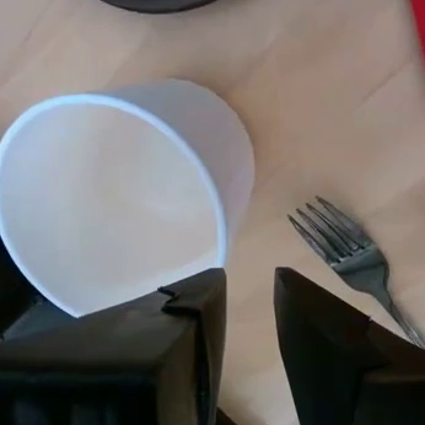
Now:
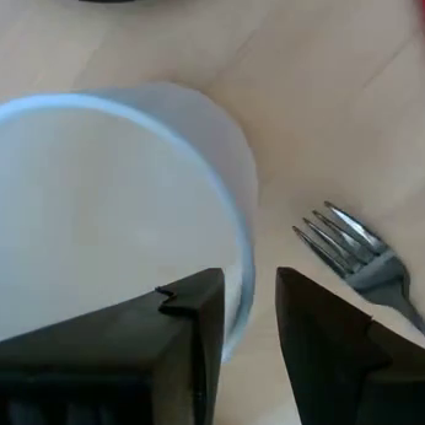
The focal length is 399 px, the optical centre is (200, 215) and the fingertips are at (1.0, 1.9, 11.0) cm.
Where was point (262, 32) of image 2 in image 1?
[280, 44]
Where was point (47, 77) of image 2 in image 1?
[91, 70]
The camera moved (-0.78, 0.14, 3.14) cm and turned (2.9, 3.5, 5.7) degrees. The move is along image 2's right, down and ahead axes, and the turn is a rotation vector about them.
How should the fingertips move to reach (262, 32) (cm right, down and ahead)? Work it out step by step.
Match in image 1: (280, 44)
Lens distortion: small
Without the rotation = (280, 44) rotated by (-2.9, -3.5, -5.7) degrees = (238, 63)
Shift in y = 63 − 32 = 31 px
Pixels from centre = 63 − 215 = -152 px
Depth = (focal length × move down − pixels from centre × move ahead) / shift = (399 × 0.14 − (-152) × 3.14) / 31 = (55.86 − (-477.28)) / 31 = 533.14 / 31 = 17.2 cm
Right of the camera = (x − centre x) × depth / focal length = (262 − 200) × 17.2 / 399 = 2.7 cm
Down from the camera = (y − centre y) × depth / focal length = (32 − 215) × 17.2 / 399 = -7.9 cm
Offset = (right, down, depth) − fingertips = (2.7, -7.9, 17.2) − (1.0, 1.9, 11.0) = (1.7, -9.8, 6.2) cm
Between the fingers? no
